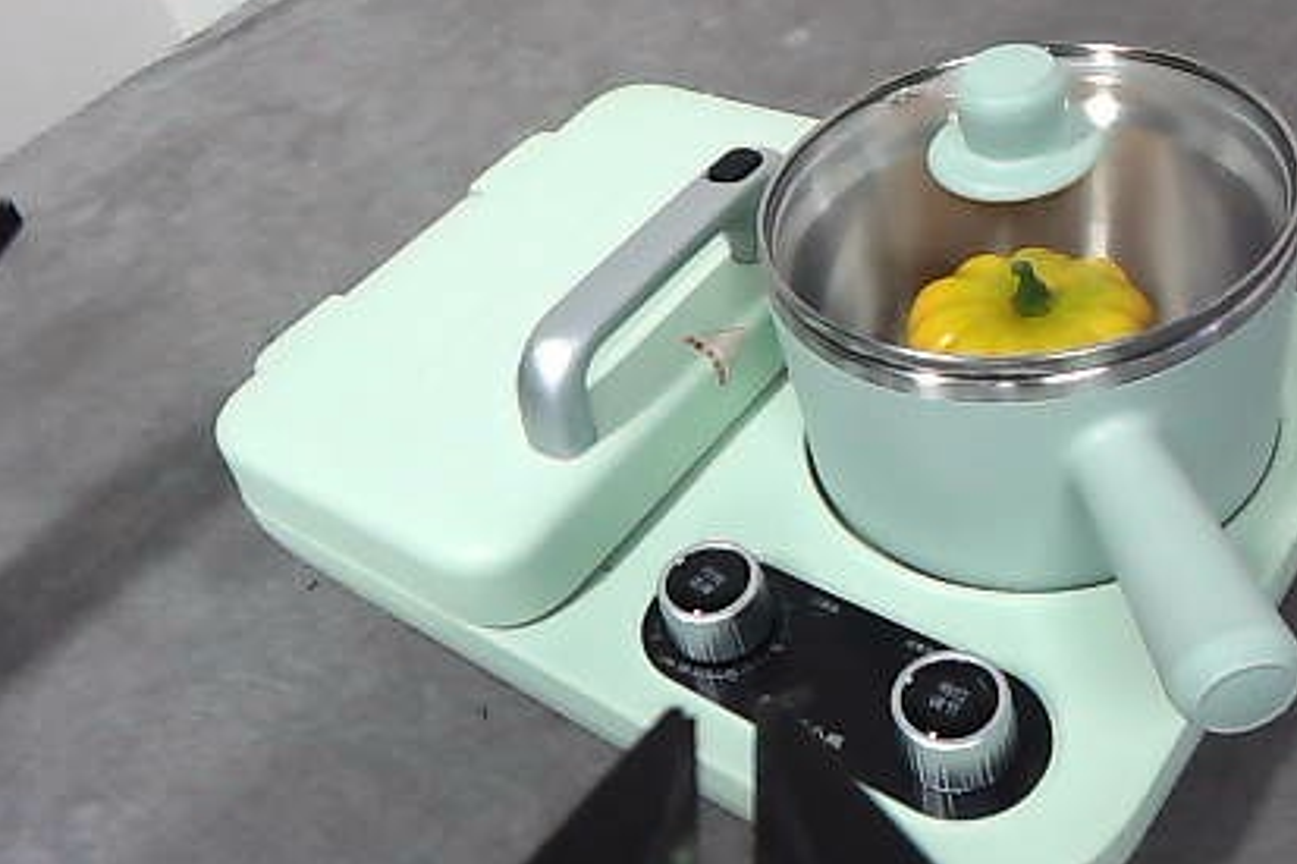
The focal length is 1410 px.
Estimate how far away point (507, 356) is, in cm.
50.2
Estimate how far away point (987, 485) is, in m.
0.396
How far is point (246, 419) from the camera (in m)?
0.513
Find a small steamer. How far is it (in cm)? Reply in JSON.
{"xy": [1025, 403], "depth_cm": 37.3}
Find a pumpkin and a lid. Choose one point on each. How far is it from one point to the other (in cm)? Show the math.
Pumpkin: at (1031, 303), depth ≈ 42.2 cm
Lid: at (1037, 171), depth ≈ 39.2 cm
Offset across the image ≈ 3.5 cm
Depth offset = 42.2 − 39.2 = 3.0 cm
Straight-line distance = √(offset across the image² + depth offset²) = √(3.5² + 3.0²) = 4.6 cm
